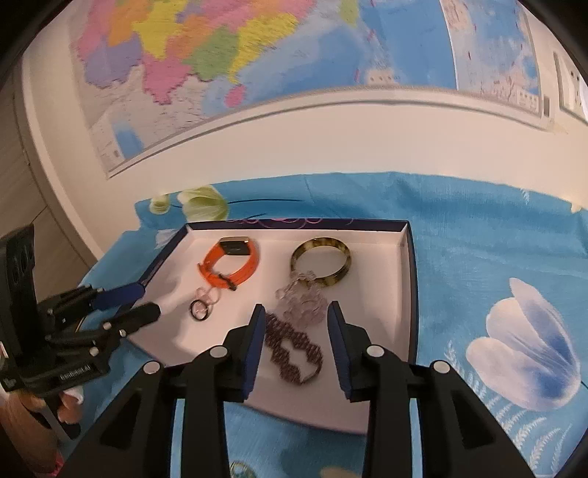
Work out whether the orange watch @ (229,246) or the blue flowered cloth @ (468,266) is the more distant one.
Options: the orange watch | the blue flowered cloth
the orange watch
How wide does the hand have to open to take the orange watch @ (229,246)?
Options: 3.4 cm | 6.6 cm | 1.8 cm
6.6 cm
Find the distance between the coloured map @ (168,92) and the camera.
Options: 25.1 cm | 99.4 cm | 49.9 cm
25.1 cm
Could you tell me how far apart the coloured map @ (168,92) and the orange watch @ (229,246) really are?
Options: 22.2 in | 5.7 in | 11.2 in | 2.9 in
11.2 in
